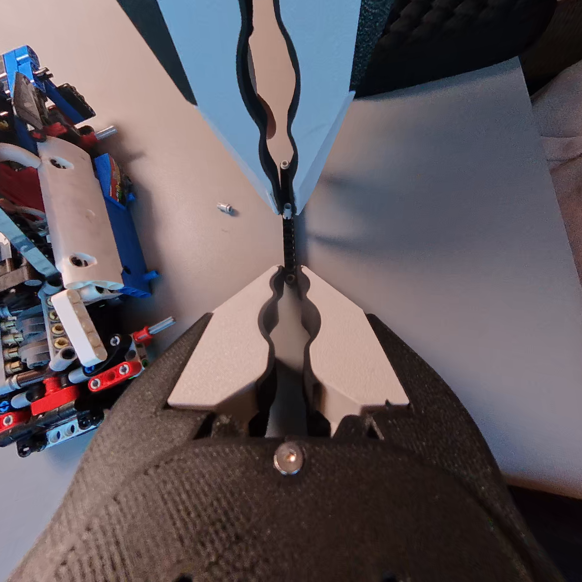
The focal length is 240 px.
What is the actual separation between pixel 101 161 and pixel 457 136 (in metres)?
0.24

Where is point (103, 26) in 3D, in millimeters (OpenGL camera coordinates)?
(-175, 246, -228)

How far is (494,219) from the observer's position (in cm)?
15.2

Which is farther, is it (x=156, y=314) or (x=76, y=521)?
(x=156, y=314)

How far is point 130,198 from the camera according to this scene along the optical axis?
0.579 feet

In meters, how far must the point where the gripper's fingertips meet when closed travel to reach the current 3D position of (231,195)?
0.07

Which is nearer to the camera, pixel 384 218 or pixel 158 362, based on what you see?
pixel 158 362

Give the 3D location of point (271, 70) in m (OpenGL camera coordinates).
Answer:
(-0.016, 0.177, -0.197)

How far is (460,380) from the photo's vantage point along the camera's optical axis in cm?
13.4

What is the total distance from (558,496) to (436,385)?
118 mm

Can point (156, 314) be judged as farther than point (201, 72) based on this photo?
Yes

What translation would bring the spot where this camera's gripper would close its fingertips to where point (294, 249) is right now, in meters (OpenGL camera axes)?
(0.002, 0.012, -0.003)

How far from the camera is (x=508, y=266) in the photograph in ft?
0.47

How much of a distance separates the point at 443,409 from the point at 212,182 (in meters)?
0.19

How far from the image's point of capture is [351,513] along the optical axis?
43 millimetres

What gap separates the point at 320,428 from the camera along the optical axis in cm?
13.4

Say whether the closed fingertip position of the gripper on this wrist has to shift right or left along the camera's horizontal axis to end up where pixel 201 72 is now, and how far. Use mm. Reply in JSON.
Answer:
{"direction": "left", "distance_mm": 32}

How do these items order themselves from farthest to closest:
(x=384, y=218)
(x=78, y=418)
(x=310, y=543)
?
(x=384, y=218) → (x=78, y=418) → (x=310, y=543)

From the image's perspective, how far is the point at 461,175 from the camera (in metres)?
0.16

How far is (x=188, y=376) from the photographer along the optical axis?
0.233 feet

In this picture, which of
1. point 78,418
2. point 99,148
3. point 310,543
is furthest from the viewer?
point 99,148

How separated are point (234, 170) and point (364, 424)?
0.18m

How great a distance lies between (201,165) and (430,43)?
0.582 ft

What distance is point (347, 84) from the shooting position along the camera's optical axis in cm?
8.9

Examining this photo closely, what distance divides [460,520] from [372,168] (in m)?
0.18

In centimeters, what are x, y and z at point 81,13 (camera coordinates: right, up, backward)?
(-20.1, 26.7, -23.5)

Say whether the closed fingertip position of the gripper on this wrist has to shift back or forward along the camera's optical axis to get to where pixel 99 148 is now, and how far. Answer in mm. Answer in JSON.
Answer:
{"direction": "forward", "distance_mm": 43}
